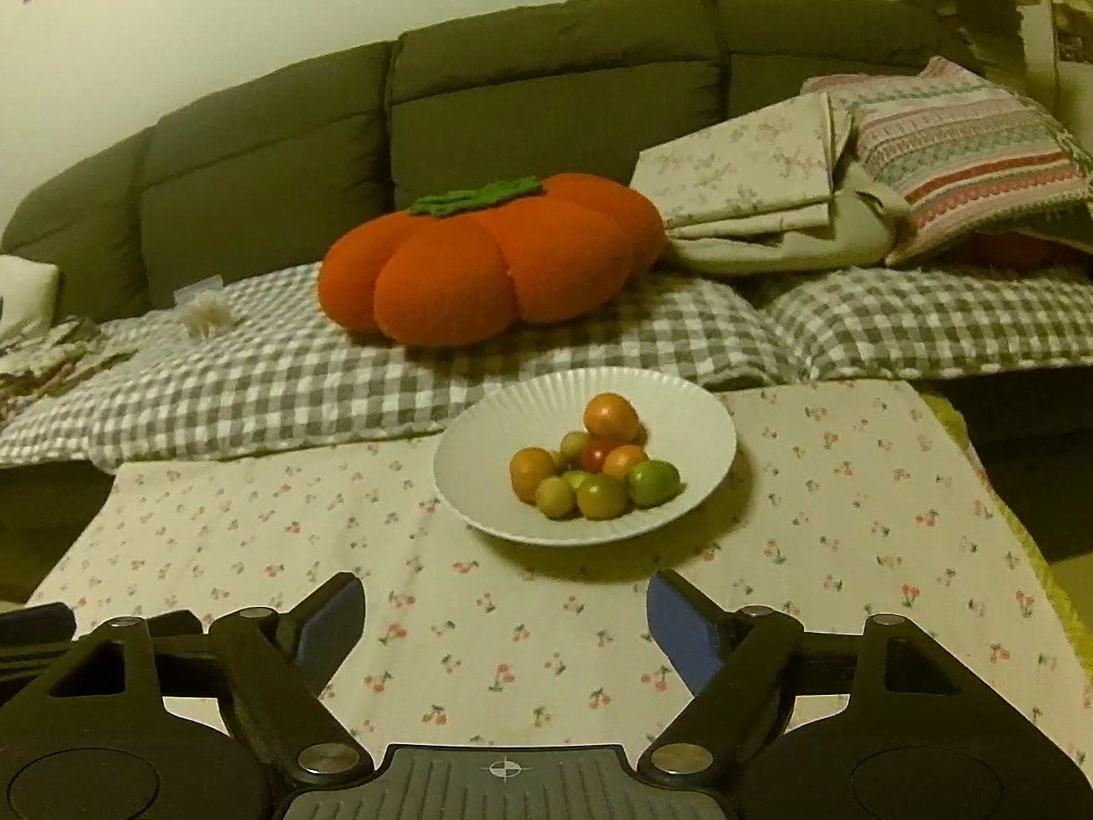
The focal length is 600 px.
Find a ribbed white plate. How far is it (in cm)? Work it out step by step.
Pixel: (688, 424)
Endpoints: (436, 482), (734, 432)
Apparent size = sqrt((734 - 436)^2 + (482 - 432)^2) = 302 px
True size ≈ 21.2 cm
Distance from the camera = focal length * true size / apparent size = 600 * 21.2 / 302 = 42.1 cm
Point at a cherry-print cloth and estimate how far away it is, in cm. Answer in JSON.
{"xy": [849, 508], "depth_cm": 36.0}
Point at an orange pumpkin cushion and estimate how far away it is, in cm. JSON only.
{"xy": [450, 271], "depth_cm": 50.8}
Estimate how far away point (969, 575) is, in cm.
28.0
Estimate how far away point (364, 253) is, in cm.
55.9
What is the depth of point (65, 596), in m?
0.428
